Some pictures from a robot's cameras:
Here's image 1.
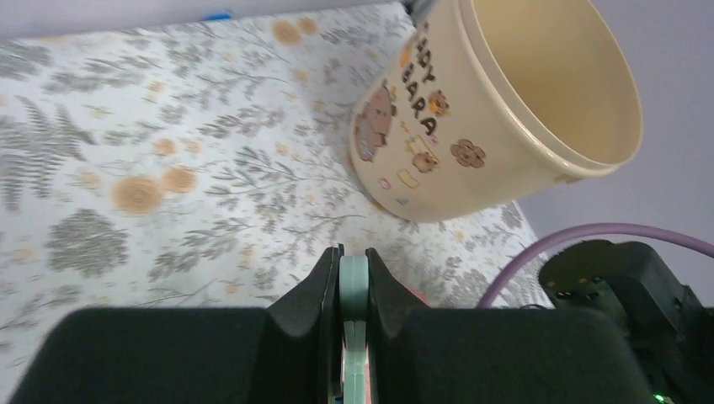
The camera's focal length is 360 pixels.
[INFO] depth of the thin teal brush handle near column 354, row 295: 111 mm.
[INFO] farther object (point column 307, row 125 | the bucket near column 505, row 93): Point column 307, row 125.
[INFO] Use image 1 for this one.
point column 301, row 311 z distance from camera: 80 mm.
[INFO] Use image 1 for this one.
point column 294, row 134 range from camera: 452 mm.
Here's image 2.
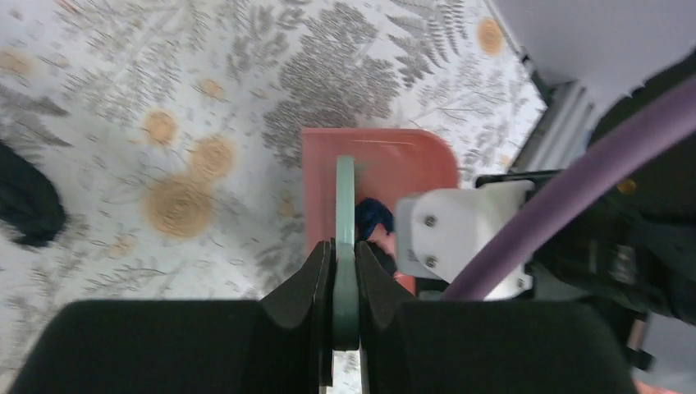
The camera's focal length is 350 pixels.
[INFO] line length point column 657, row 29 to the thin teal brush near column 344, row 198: 458 mm.
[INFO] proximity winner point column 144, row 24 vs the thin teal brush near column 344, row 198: The thin teal brush near column 344, row 198.
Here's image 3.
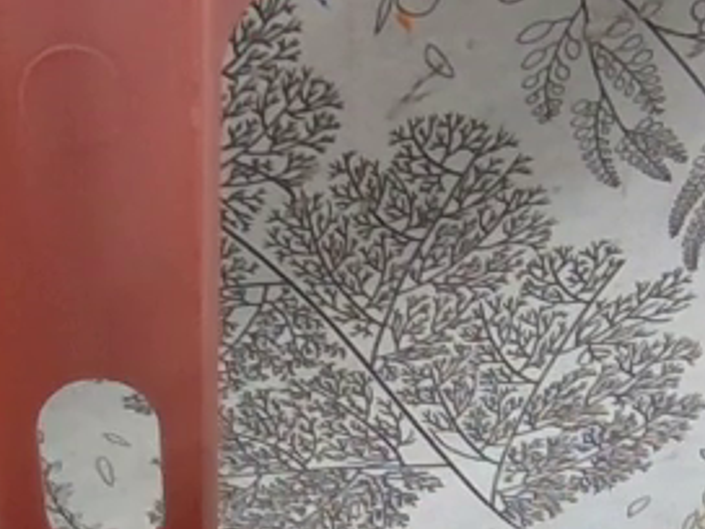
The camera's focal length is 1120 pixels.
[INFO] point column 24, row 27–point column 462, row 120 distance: 92 mm.
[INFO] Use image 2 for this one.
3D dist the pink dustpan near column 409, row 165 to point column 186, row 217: 182 mm.
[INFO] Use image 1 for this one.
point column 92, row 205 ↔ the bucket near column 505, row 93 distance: 367 mm.
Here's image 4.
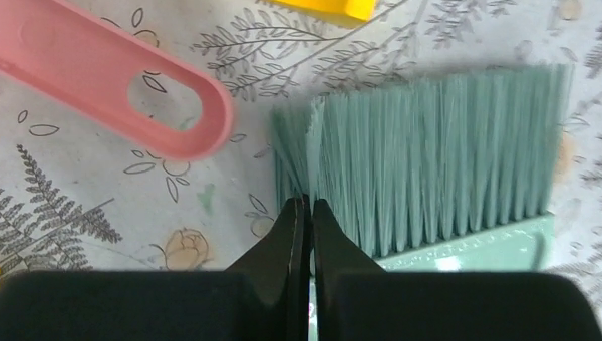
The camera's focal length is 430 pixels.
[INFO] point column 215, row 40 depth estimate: 157 mm.
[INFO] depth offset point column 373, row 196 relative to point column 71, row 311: 121 mm.
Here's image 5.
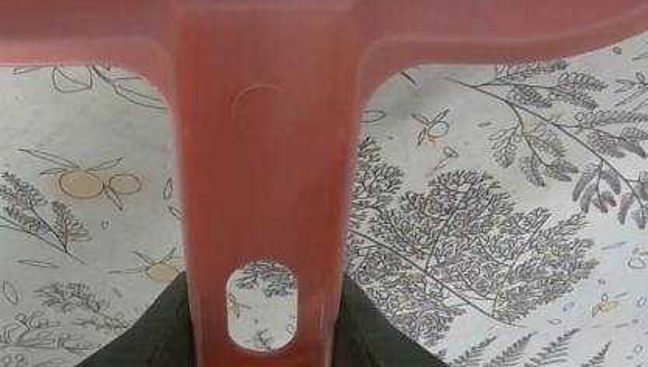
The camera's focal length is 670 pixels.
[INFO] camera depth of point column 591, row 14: 92 mm.
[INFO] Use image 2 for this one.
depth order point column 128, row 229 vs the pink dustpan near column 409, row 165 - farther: The pink dustpan near column 409, row 165.
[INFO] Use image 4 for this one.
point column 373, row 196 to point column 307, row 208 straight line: 34 mm.
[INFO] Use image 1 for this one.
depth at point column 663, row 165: 502 mm.
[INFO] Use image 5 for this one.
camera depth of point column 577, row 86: 174 mm.
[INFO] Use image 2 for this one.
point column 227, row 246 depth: 265 mm.
